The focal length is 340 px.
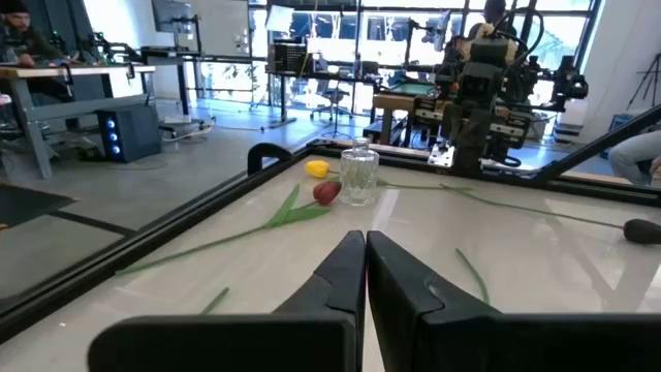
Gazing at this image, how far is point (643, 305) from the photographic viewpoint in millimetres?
370

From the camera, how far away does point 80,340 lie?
285mm

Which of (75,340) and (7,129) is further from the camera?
(7,129)

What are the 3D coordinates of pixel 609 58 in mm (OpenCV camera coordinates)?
(2999, -1423, 3591)

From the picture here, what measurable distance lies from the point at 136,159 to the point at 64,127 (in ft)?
2.130

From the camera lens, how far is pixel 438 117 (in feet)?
1.894

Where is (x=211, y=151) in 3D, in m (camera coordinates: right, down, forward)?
(-1.237, -0.384, 3.369)

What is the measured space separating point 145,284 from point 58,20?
12.336 ft

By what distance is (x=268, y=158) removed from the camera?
2.437ft

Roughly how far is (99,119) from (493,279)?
334.1 cm

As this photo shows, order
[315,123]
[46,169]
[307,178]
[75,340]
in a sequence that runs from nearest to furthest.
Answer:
[75,340]
[307,178]
[46,169]
[315,123]

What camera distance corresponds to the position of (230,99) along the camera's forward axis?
467.2 cm

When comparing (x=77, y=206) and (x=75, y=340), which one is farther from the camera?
(x=77, y=206)

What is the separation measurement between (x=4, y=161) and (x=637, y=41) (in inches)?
237.78

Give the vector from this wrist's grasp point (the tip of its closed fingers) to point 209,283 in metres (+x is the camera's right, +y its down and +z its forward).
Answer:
(-0.147, 0.084, 0.256)

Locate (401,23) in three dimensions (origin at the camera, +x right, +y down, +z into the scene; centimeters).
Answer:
(70.4, -173.6, 347.6)

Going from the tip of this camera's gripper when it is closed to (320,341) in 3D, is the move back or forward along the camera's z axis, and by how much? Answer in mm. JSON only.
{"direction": "back", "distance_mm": 74}

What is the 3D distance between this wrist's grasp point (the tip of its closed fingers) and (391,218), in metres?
0.429

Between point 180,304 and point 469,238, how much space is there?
387 mm

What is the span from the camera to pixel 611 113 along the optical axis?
3.708 meters

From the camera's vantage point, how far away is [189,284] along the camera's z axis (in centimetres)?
36.2

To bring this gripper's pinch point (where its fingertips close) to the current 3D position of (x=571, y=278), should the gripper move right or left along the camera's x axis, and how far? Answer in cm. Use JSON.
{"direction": "right", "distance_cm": 28.4}

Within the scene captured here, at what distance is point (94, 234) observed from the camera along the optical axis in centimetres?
187.6

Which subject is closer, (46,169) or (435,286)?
(435,286)

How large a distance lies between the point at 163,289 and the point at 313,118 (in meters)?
4.298

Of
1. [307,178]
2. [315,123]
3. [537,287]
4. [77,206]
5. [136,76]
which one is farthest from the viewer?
[315,123]

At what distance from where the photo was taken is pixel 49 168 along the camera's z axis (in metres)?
2.530
